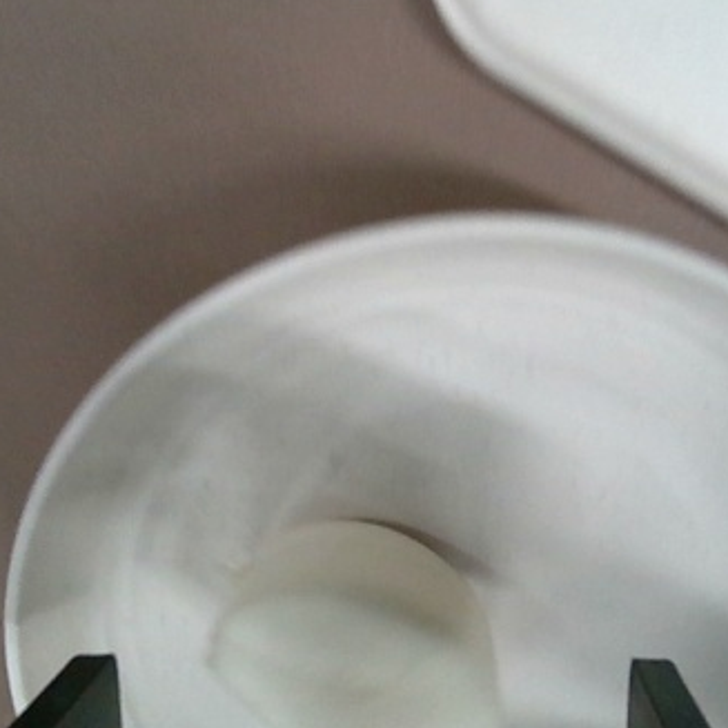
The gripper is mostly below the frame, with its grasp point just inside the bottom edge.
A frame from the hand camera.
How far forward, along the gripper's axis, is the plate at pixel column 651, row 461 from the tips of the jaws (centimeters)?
4.0 cm

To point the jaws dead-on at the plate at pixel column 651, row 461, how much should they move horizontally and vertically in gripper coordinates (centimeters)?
right 6.2 cm, up 4.1 cm

